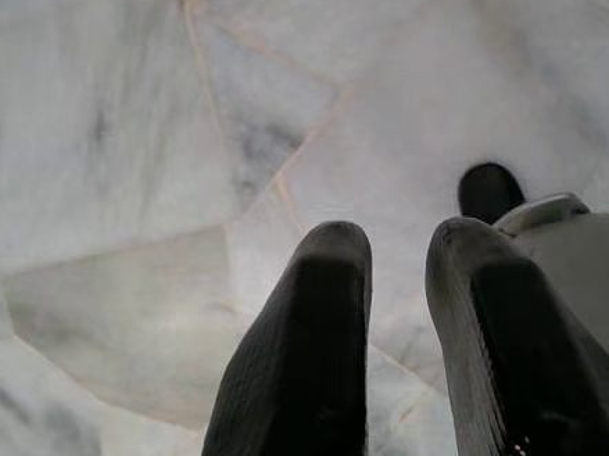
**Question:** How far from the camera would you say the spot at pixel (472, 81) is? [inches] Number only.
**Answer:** 24.4

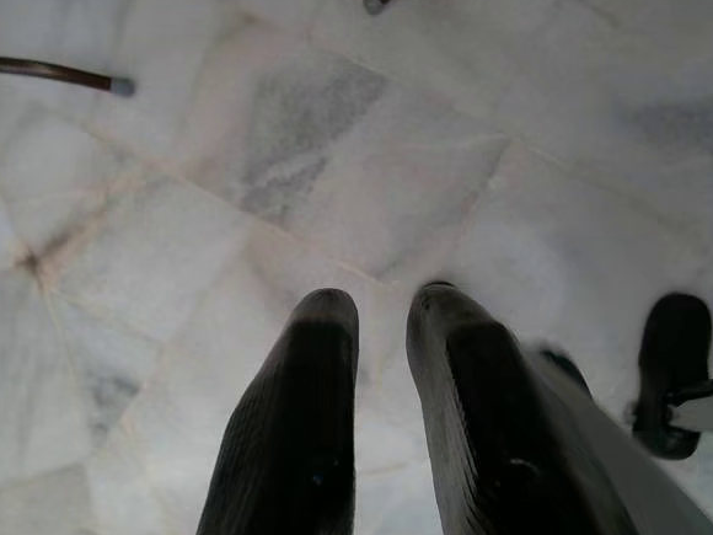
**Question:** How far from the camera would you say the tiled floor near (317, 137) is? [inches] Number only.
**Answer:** 27.6

